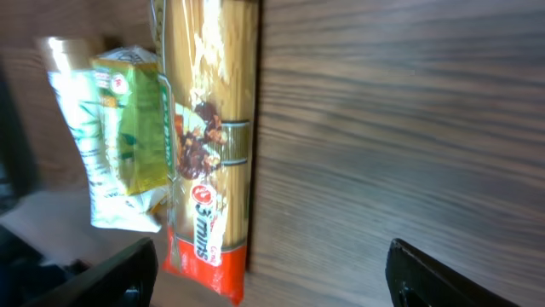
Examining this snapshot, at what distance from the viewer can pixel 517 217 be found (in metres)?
0.14

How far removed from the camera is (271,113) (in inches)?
7.72

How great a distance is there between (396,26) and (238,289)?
0.767 ft

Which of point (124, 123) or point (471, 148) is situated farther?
point (124, 123)

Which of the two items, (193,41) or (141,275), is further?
(193,41)

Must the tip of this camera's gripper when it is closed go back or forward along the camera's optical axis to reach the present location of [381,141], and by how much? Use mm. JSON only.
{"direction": "forward", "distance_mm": 70}

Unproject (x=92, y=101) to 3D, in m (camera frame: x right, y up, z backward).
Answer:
(-0.151, 0.044, -0.233)

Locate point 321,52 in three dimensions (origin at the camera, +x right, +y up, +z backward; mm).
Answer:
(31, 60, -165)

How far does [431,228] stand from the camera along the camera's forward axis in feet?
0.54

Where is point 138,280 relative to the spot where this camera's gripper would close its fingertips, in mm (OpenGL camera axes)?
(-39, -4, 12)

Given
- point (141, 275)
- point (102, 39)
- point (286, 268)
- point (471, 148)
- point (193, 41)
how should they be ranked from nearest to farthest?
point (141, 275) < point (471, 148) < point (193, 41) < point (286, 268) < point (102, 39)

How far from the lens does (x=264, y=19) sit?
0.577 ft

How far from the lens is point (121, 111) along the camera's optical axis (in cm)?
21.1

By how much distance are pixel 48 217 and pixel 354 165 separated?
0.58 m

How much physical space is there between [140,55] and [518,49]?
231mm

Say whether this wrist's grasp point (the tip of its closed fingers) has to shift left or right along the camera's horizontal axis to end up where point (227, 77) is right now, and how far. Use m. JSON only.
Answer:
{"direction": "left", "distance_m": 0.026}

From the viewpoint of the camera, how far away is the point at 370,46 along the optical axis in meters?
0.15

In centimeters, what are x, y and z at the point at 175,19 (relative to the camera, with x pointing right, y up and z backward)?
(-5.7, 8.0, -16.6)

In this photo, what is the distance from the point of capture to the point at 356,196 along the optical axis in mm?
184

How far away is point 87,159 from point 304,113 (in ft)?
0.67

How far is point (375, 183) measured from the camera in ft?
0.57

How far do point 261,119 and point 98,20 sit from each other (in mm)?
193

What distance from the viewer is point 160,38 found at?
0.18 m

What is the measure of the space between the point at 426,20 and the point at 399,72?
1.04 inches

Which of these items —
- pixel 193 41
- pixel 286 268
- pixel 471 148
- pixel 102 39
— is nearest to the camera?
pixel 471 148

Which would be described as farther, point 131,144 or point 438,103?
point 131,144

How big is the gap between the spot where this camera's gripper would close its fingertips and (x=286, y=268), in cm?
15.9
